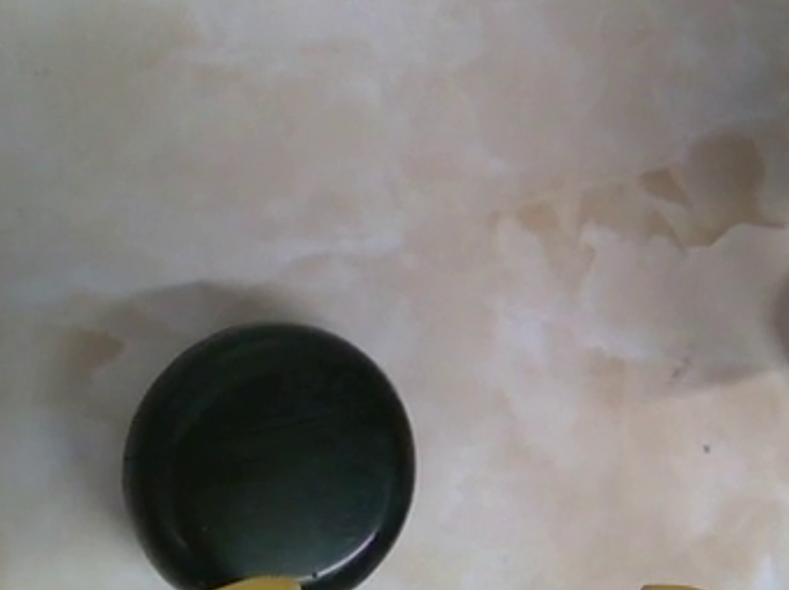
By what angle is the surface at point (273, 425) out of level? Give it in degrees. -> 1
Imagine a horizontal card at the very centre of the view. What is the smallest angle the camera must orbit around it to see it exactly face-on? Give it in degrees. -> 24
